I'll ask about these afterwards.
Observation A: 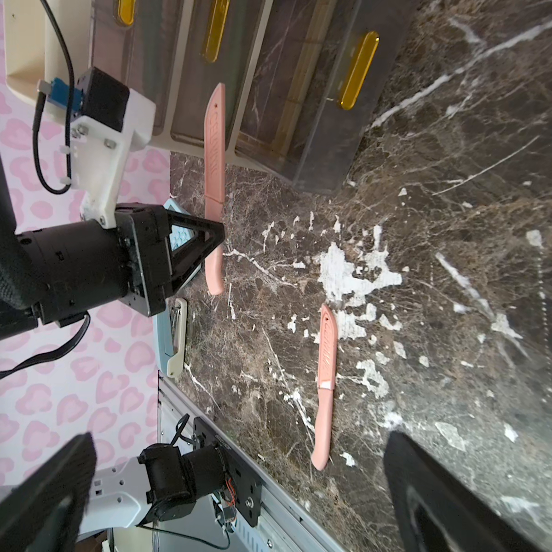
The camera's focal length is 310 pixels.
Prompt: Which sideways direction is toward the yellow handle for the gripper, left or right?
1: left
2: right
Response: 2

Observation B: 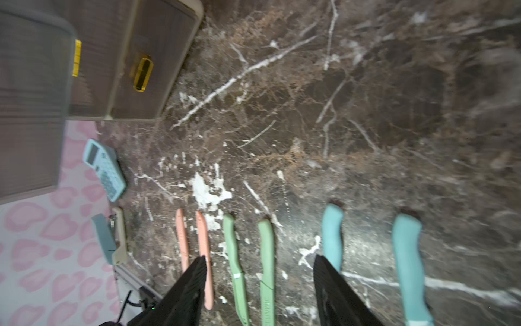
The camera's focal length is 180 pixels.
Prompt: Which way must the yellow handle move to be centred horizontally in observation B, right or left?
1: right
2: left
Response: 1

